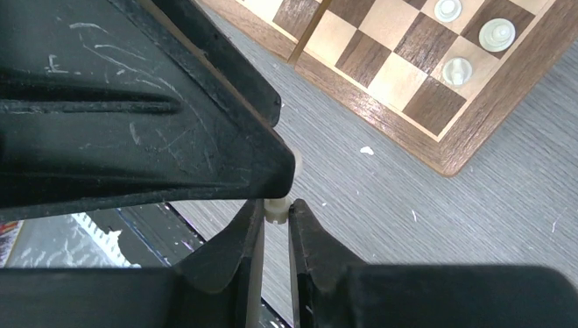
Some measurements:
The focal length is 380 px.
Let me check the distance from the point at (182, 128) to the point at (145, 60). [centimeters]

1.7 centimeters.

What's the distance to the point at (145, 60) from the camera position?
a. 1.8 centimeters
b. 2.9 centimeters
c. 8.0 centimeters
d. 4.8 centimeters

c

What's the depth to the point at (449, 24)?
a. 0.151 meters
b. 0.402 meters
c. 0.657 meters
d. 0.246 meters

d

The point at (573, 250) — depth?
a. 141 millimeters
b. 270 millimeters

b

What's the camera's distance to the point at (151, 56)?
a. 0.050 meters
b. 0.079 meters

b

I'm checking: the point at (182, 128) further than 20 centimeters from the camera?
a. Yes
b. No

b

